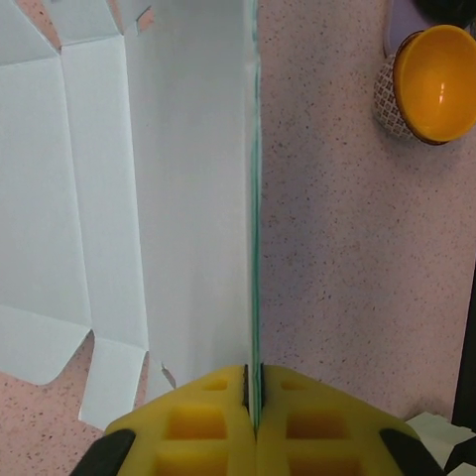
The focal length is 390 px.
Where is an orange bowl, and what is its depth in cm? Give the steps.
Location: (442, 94)
Endpoints: (427, 29), (455, 138)
Span in the image = sqrt((455 - 427)**2 + (138 - 29)**2) = 113 px
True span ~ 11.1 cm
Distance from the camera = focal length * true span / span in the image = 390 * 11.1 / 113 = 38.3 cm
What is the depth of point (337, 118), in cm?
42.3
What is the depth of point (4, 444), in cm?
28.7
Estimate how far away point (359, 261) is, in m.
0.45
